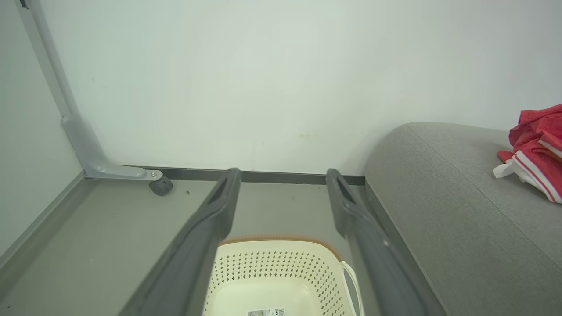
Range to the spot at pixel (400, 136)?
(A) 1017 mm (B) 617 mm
B
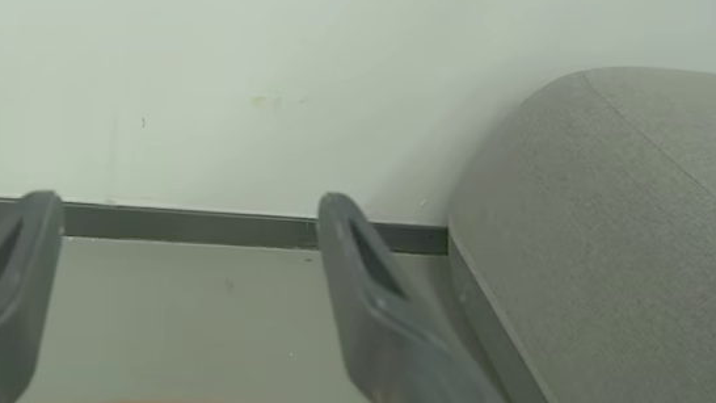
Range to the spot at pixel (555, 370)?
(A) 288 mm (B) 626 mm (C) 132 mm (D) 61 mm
B
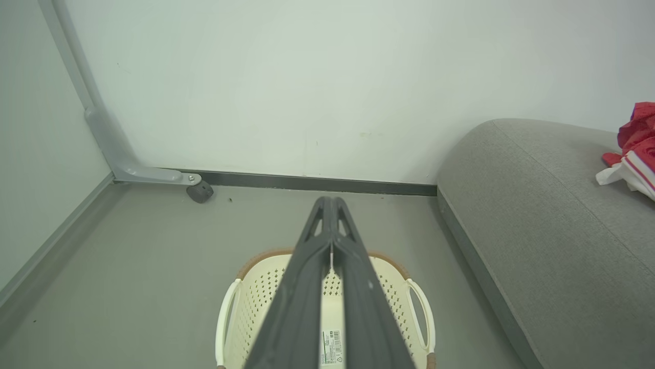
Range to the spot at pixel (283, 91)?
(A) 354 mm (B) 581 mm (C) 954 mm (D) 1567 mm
B
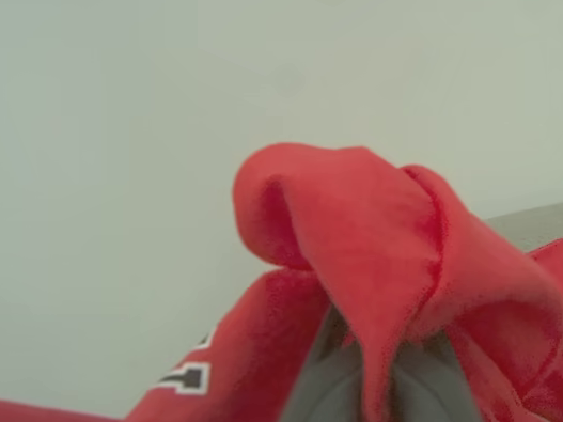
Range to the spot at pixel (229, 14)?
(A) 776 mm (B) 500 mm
B
